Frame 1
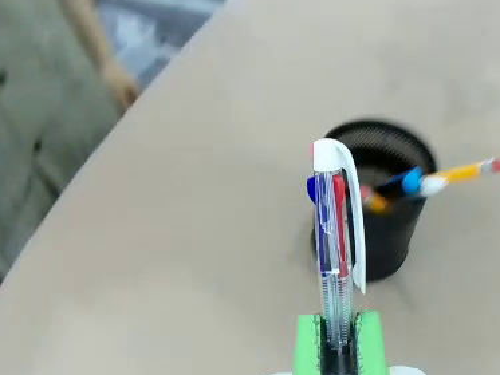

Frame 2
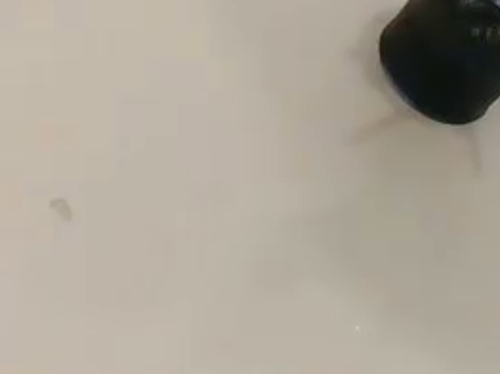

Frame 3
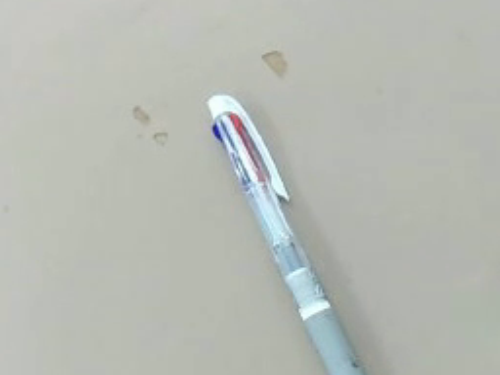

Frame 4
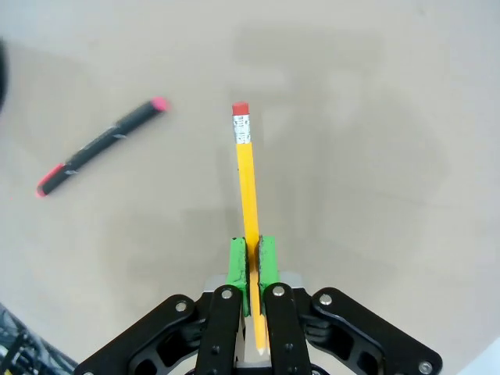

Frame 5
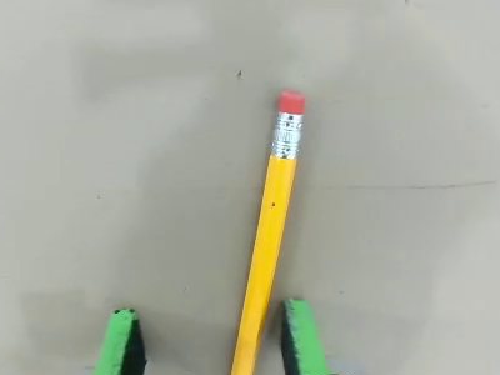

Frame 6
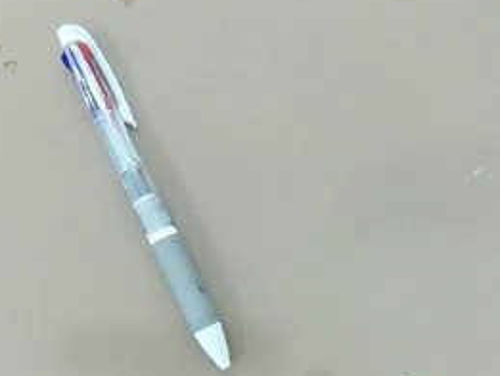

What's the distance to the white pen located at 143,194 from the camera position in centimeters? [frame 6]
About 24.6cm from the camera.
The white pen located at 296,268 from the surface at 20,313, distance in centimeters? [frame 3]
I get 11.9cm.
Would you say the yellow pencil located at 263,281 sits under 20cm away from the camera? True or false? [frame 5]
true
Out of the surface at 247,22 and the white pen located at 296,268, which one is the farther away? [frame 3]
Farther: the surface at 247,22
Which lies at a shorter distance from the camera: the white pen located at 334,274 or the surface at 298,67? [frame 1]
That's the white pen located at 334,274.
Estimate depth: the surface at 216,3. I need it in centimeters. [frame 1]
Somewhere near 200.6cm.
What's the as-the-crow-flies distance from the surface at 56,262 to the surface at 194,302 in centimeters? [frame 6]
Around 5.6cm.
